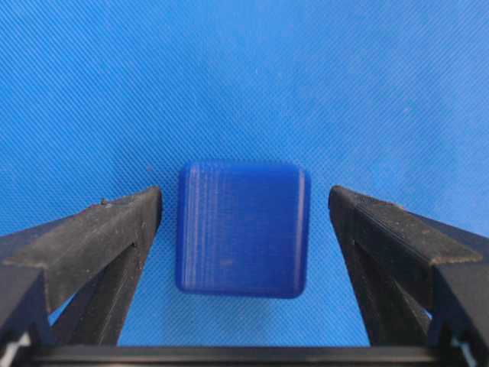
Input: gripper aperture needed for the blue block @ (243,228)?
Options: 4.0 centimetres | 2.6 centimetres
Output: 4.0 centimetres
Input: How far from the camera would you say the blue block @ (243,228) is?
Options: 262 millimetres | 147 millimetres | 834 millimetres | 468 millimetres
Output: 147 millimetres
